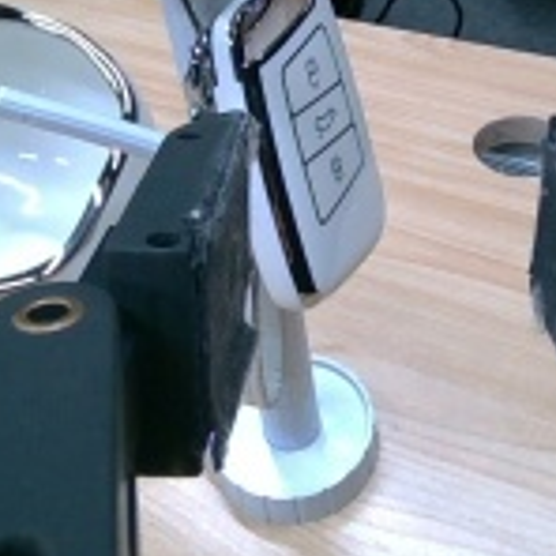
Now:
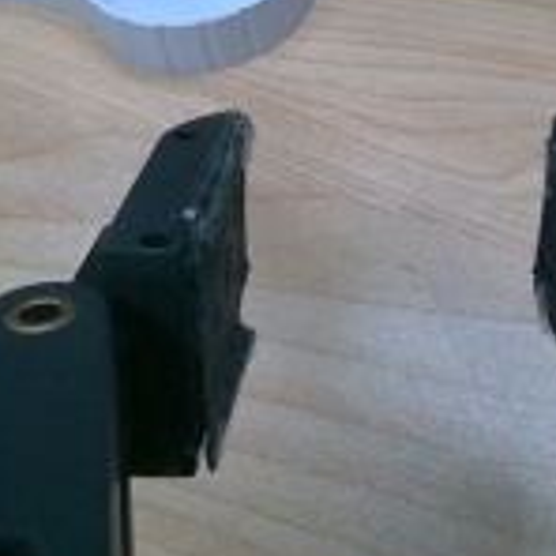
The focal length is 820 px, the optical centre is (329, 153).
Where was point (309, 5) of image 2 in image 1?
[371, 471]
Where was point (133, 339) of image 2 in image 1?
on the gripper
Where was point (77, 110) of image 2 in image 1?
[198, 548]
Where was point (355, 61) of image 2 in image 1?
[401, 529]
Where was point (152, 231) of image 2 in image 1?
on the gripper
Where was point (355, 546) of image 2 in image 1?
out of view
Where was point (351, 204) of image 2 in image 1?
out of view
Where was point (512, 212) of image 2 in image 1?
out of view
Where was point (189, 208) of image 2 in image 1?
on the gripper
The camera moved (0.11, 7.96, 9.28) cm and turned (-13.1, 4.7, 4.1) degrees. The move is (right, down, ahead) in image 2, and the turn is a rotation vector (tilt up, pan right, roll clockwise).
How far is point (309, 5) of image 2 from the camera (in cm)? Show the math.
In image 1: (371, 471)
Lens distortion: small
With the camera's turn undone = (371, 471) rotated by (13.1, -4.7, -4.1) degrees = (318, 268)
Disparity in y = 268 - 5 = 263 px
Pixels from centre = 268 - 153 = 115 px
Depth = (focal length · move down - pixels from centre · move ahead) / disparity = (820 · 7.96 - 115 · 9.28) / 263 = (6527.2 - 1067.2) / 263 = 5460 / 263 = 20.8 cm
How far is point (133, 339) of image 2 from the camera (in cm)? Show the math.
In image 1: it moves with the camera, so can't triangulate
Depth ≈ 7.7 cm
